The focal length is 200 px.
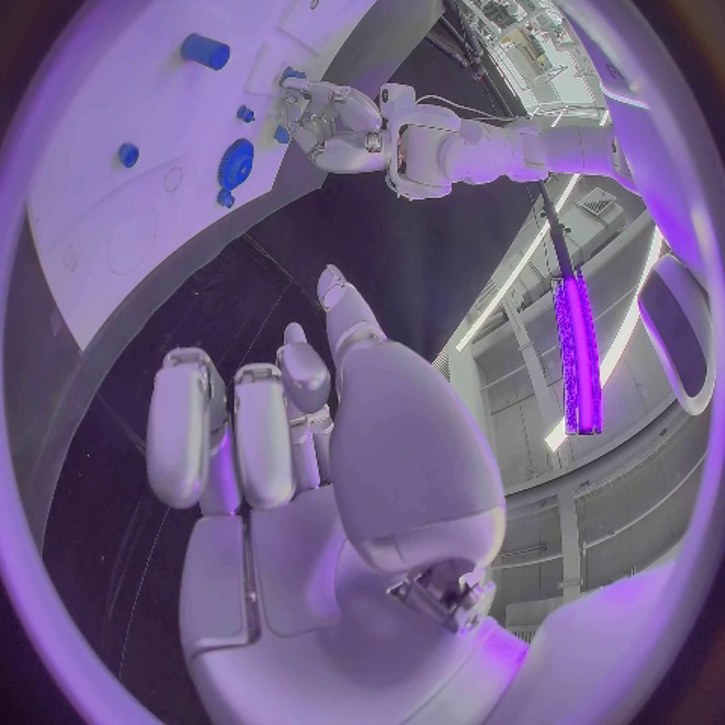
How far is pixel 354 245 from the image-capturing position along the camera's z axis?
1002 millimetres

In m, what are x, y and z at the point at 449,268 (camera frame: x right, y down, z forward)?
(0.573, -0.464, 1.123)

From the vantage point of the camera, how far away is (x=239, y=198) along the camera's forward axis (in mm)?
271

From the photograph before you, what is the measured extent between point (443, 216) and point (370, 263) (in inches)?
18.90

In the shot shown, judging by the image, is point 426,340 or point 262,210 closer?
point 262,210

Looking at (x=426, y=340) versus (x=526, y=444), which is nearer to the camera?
(x=426, y=340)

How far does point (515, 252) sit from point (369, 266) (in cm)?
299.6

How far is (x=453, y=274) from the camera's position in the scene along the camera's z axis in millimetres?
1142

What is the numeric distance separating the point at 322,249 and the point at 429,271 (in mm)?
628

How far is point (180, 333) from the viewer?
558 millimetres

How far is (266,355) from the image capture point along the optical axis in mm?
803

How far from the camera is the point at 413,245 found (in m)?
1.044

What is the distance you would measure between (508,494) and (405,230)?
73.59 inches

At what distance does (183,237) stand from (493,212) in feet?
4.881

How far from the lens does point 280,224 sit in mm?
841

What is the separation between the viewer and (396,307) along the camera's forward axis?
3.923 feet

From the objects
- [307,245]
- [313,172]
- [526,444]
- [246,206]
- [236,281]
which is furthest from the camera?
[526,444]

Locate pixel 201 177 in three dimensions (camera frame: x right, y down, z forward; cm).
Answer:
(-18.0, -17.4, 15.9)

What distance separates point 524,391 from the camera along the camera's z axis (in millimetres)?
2287

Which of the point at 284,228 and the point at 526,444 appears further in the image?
the point at 526,444

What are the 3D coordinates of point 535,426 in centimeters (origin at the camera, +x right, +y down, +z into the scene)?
(241.4, 69.1, 205.8)

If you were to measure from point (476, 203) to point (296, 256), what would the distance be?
1.069 meters

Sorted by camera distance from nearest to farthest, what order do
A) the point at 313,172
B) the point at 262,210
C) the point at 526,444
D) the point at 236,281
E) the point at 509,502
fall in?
the point at 262,210, the point at 313,172, the point at 236,281, the point at 509,502, the point at 526,444
